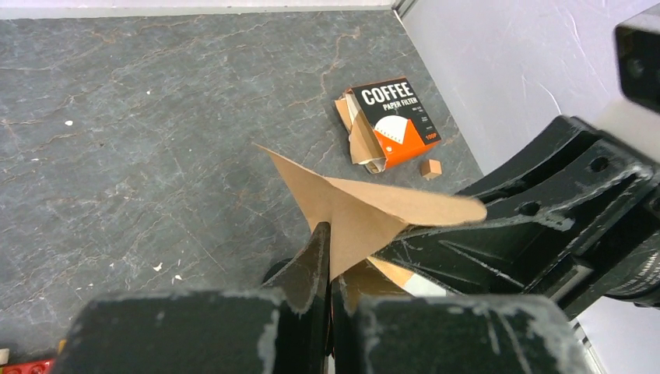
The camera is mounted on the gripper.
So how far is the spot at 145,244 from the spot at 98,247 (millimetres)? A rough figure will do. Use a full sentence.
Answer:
The 3D distance between the spot at 145,244 and the spot at 98,247 comes to 46mm.
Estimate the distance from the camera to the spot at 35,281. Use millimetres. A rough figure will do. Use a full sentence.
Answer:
Along the camera's viewing axis, the spot at 35,281 is 339mm out.
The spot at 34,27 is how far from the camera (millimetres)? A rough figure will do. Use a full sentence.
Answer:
From the viewpoint of this photo, the spot at 34,27 is 416mm away.
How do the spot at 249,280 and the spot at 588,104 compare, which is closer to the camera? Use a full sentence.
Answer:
Looking at the spot at 249,280 and the spot at 588,104, what sits nearer the lens is the spot at 249,280.
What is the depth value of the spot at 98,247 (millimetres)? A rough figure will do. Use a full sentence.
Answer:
Seen from the camera, the spot at 98,247 lies at a depth of 370mm.
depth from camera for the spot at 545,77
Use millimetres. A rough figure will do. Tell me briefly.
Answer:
The spot at 545,77 sits 581mm from the camera.
